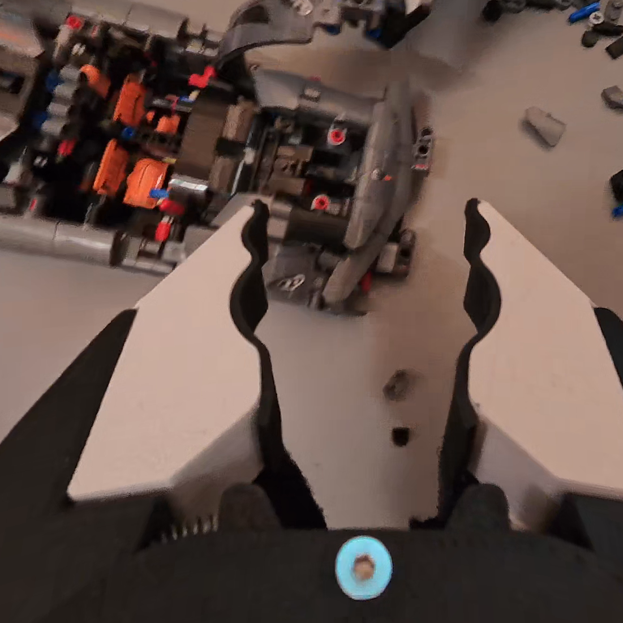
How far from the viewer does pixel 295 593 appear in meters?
0.052

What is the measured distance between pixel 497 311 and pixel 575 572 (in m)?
0.047

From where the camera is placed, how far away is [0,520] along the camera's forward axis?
0.066 meters

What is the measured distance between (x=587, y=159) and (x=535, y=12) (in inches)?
3.62

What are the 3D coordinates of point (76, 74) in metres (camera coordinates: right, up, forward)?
(-0.095, 0.098, 0.189)

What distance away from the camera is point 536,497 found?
2.51 inches

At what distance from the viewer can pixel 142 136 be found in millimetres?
211

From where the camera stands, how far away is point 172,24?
0.202m

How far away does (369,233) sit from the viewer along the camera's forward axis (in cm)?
19.2

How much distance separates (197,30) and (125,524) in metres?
0.214

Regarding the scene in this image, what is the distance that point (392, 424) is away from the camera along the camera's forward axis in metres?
0.228

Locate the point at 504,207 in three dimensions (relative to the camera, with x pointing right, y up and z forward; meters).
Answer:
(0.102, 0.055, 0.224)

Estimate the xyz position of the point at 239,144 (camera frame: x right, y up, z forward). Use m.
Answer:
(-0.031, 0.076, 0.201)

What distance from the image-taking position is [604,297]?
0.215 meters

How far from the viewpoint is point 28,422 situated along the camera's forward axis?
7.8cm
